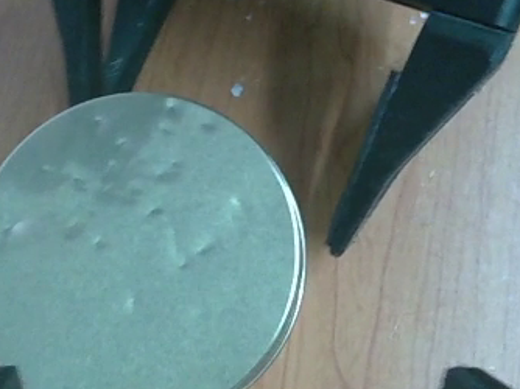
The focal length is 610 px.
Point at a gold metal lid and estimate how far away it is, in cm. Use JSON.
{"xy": [136, 243], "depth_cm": 14.8}
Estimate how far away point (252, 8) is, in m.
0.235
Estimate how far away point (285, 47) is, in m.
0.230
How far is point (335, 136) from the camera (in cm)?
22.0
